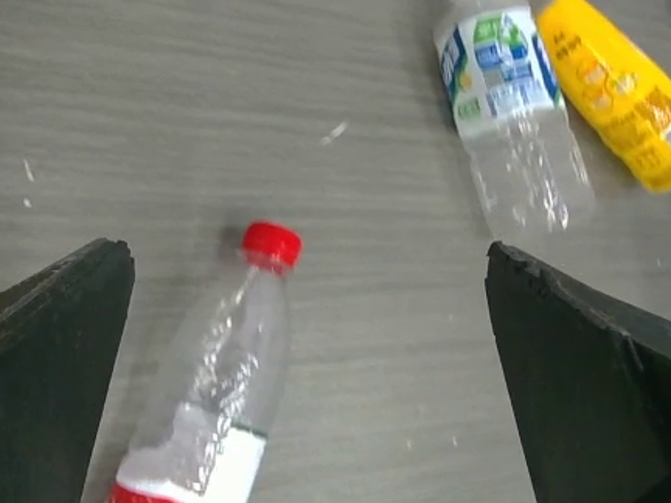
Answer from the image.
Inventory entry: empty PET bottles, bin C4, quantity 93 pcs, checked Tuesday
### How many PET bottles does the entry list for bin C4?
The entry lists 93 pcs in bin C4.

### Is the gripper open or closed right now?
Open, jaws wide apart

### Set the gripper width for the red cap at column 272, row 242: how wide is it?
2.2 cm

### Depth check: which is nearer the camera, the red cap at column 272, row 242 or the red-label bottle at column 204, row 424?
the red-label bottle

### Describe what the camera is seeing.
Two dark gripper jaws reach in from the sides over a grey surface with a clear red-capped bottle, another clear bottle with a blue, green and white label, and a yellow item at the top right.

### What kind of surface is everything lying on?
Grey, wood-grain-looking surface

